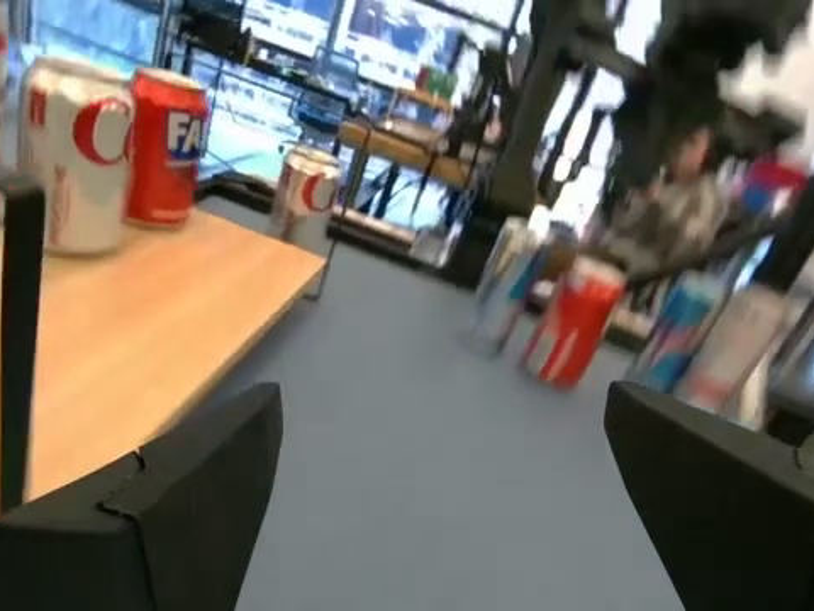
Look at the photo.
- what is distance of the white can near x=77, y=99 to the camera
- Looks like 332 mm.
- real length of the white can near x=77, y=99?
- Estimated 124 mm.
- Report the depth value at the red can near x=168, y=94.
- 408 mm from the camera.
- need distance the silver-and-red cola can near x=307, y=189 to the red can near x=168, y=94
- About 186 mm.
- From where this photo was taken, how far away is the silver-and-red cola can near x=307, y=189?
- 573 mm from the camera.
